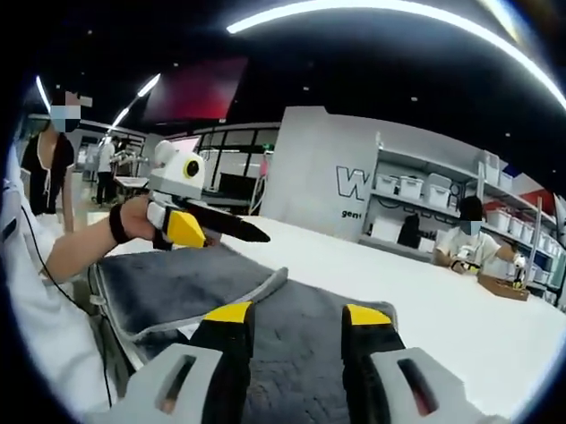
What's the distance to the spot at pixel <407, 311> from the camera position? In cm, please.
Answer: around 30cm
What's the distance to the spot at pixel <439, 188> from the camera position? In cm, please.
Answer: around 159cm
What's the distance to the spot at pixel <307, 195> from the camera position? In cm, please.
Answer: around 281cm
